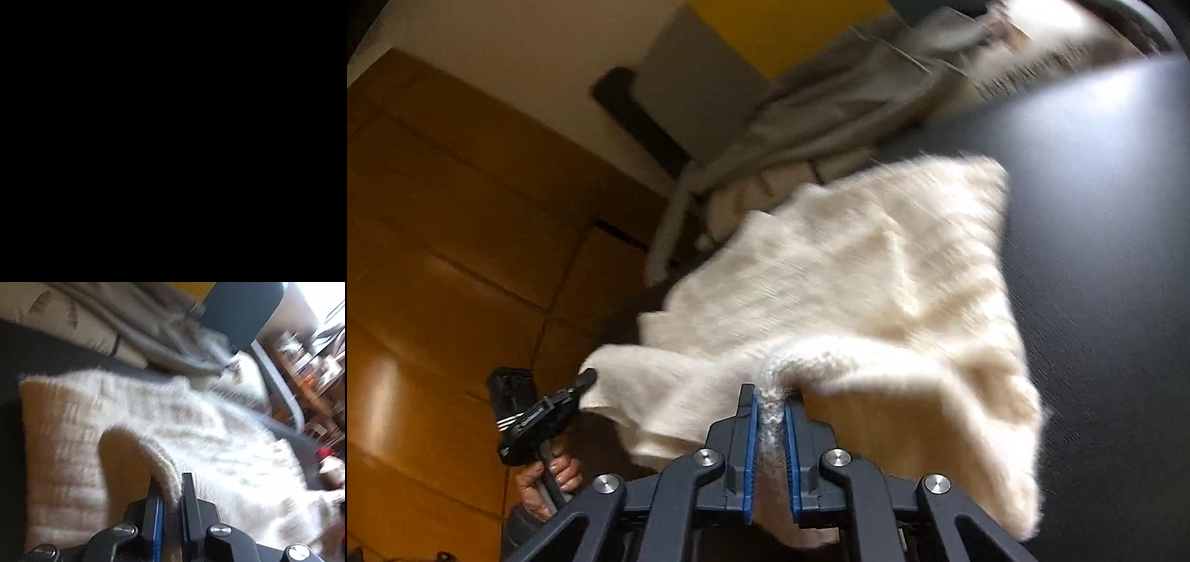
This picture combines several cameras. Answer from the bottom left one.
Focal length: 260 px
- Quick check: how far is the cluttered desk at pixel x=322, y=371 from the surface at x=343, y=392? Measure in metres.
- 0.880 m
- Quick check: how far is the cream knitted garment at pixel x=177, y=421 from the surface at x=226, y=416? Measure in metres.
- 0.130 m
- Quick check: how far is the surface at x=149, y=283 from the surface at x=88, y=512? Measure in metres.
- 0.695 m
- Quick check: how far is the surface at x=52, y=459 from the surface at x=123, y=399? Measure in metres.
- 0.124 m
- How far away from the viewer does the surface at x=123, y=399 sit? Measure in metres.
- 0.286 m
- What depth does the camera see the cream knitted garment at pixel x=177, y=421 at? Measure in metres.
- 0.326 m
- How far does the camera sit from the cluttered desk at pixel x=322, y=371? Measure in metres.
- 1.521 m
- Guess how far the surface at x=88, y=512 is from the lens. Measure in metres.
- 0.166 m
